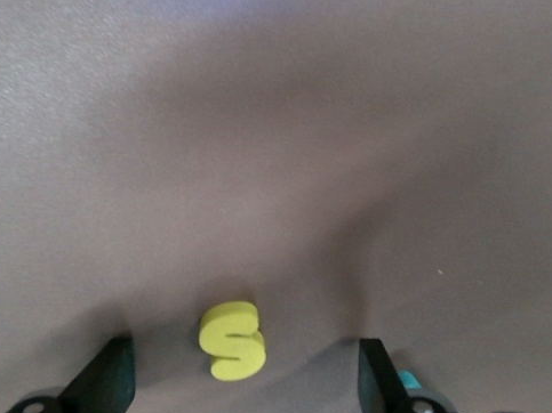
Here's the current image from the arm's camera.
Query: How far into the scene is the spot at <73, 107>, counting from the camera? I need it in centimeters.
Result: 12.7
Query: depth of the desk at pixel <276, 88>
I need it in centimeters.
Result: 13.0
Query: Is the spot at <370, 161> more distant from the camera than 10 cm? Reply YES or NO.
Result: YES
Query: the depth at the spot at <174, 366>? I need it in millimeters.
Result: 153
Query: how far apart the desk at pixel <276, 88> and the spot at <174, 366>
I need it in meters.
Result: 0.099
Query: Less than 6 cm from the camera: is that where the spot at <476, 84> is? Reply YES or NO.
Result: NO
